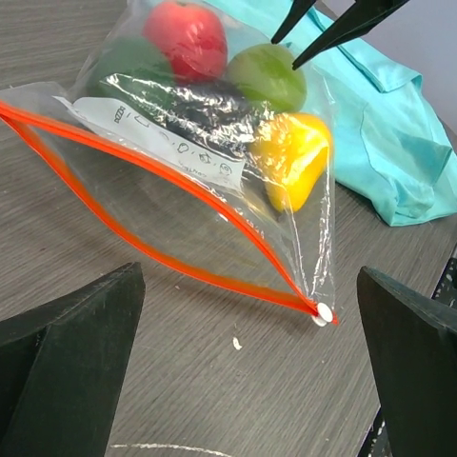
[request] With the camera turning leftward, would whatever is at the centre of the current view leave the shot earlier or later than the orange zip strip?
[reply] earlier
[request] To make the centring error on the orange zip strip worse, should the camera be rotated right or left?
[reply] right
